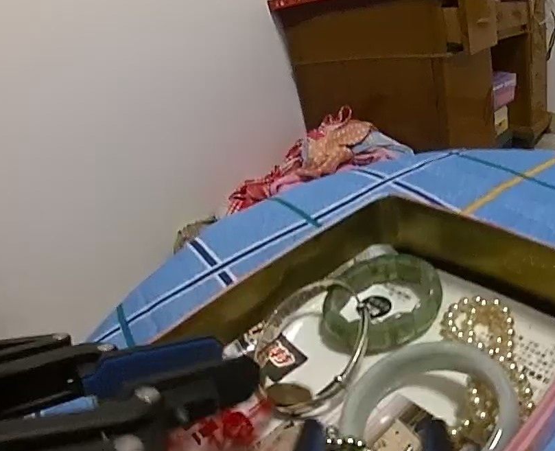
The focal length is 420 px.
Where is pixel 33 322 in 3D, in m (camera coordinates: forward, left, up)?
(0.981, 0.671, -0.211)

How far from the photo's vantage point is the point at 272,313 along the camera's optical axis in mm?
227

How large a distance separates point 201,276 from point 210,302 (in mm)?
94

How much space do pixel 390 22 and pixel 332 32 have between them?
0.210 meters

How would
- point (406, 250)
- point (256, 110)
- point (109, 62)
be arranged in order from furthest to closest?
point (256, 110) > point (109, 62) > point (406, 250)

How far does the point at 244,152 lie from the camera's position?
1.358 m

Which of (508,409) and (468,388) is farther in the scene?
(468,388)

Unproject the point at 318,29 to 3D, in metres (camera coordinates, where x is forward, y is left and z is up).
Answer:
(1.245, -0.097, 0.634)

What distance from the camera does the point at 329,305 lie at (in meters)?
0.215

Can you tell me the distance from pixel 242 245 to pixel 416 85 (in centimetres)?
98.3

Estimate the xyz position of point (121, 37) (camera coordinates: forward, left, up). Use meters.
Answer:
(1.002, 0.435, 0.519)

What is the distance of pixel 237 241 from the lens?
0.318 meters

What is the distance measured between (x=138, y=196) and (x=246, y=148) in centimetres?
38.8

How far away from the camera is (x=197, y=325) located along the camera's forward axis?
0.198 metres

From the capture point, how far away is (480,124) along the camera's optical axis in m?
1.219

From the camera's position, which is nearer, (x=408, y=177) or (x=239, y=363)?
(x=239, y=363)

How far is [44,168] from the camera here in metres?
0.953

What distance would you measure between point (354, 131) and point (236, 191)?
0.410 meters

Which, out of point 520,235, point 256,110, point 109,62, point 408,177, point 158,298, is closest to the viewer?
point 520,235

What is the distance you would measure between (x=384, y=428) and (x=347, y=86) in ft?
4.121

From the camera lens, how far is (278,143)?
143.9cm

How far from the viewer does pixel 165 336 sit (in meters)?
0.188

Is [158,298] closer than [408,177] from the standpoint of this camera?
Yes
